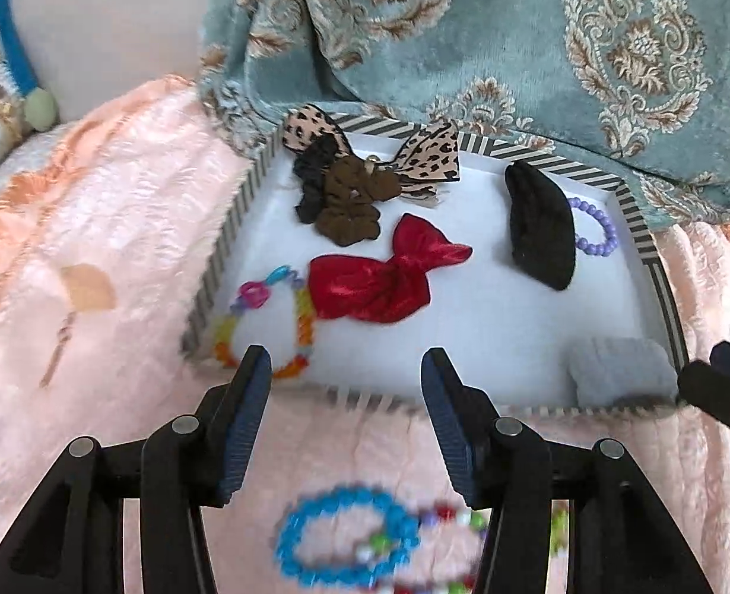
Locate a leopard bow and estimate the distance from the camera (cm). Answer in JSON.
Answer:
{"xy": [422, 157], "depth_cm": 27.0}

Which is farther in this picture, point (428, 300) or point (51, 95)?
point (51, 95)

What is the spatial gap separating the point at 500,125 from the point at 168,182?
31.6cm

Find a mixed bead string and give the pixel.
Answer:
(438, 589)

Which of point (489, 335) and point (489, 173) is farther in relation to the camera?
point (489, 173)

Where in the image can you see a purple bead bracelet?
[594, 226]

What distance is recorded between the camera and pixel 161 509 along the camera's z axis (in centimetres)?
5.0

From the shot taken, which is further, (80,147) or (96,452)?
(80,147)

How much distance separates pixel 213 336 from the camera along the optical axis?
0.648ft

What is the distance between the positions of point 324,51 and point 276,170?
0.439 feet

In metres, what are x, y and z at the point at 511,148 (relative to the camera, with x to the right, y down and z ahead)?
(0.130, -0.127, 0.283)

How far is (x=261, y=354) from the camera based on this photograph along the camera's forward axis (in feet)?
0.358

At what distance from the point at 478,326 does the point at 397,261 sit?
2.63 inches

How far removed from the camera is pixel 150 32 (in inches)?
12.52

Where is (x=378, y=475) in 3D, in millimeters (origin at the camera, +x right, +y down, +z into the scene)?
(8, 92, 174)

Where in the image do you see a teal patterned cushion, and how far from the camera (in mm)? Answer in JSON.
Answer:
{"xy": [528, 1], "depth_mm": 240}

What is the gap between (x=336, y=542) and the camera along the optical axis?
0.498 ft

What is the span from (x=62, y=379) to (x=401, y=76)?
38.7 cm

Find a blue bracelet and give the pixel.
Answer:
(344, 539)

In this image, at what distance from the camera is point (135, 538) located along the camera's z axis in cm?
12.3

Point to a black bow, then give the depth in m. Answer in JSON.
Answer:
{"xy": [538, 226], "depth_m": 0.242}

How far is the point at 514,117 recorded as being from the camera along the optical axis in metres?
0.308

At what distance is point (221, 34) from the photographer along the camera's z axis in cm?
26.3
